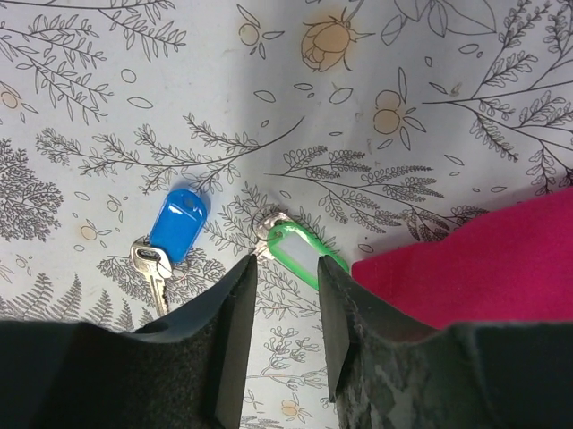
Input: Let me know the depth of the green key at x=303, y=254. (in m) Answer in a sentence.
Output: The green key at x=303, y=254 sits about 0.177 metres away.
Input: Checking: how far is the blue key at x=178, y=225 from my camera right now, in m? Tell me briefly.
Output: Close to 0.172 metres.
Input: For this image, determine the depth of the red cloth at x=474, y=259. (in m) Tell me briefly.
Output: Close to 0.143 metres.
Input: Which is farther away in this picture, the point at x=259, y=359 or the point at x=322, y=108? Answer in a sentence.
Output: The more distant is the point at x=259, y=359.
Input: Is it the case that the point at x=205, y=399 is closer to the camera than the point at x=4, y=315? True or false?
Output: True
